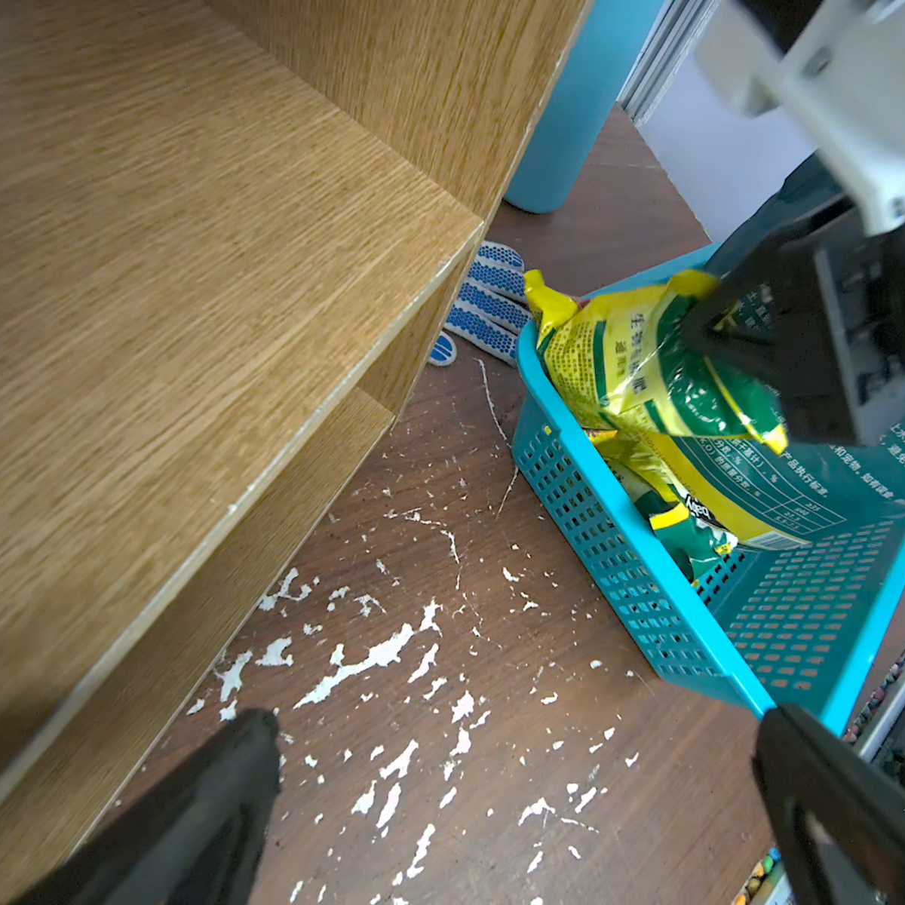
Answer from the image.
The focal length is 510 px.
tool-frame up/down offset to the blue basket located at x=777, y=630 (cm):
down by 17.3
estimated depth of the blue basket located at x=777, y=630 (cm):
34.6
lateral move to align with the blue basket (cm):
right by 18.4
